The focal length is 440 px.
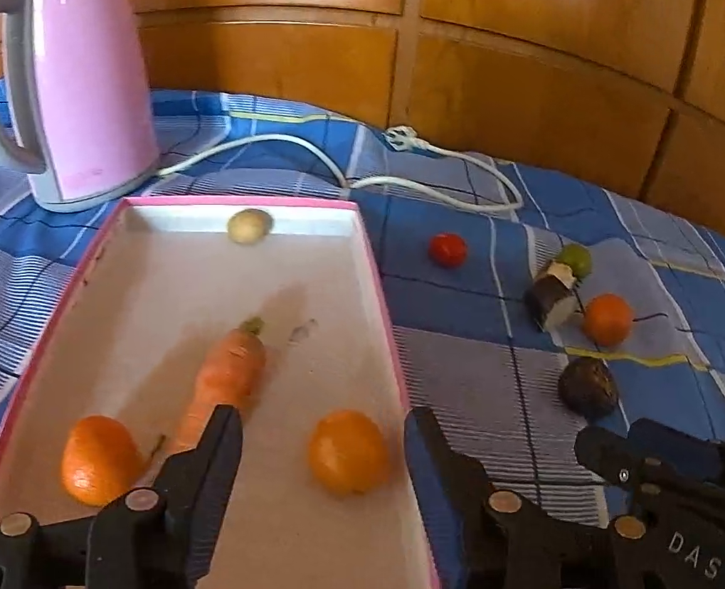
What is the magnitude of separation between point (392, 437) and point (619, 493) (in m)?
0.141

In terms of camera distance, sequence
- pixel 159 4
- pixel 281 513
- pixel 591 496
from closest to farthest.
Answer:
pixel 281 513, pixel 591 496, pixel 159 4

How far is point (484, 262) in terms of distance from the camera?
0.354 m

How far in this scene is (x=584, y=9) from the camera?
0.395 metres

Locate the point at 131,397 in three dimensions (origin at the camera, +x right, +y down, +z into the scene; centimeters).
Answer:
(-12.1, 5.5, 20.4)

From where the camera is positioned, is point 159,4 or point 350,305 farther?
point 159,4

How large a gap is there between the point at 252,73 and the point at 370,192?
25.3cm

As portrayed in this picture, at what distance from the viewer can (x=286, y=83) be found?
0.485 metres

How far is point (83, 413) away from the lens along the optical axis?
0.617ft

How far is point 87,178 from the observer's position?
0.324 metres

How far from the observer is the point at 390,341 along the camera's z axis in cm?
22.6

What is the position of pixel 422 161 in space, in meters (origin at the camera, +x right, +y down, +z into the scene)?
(0.069, -0.150, 0.478)

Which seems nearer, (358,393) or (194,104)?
(358,393)

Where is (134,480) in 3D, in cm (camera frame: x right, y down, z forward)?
(-9.6, 8.0, 15.6)

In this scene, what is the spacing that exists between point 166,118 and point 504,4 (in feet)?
1.435

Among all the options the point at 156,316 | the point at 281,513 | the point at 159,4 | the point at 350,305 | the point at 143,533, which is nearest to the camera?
the point at 143,533

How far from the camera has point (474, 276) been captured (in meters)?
0.340

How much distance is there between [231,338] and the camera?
0.212 meters

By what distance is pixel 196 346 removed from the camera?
239 mm

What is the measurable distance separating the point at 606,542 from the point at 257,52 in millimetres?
547

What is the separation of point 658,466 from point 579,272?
0.251 meters

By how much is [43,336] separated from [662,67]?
0.701 meters

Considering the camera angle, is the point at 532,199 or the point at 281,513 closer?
the point at 281,513
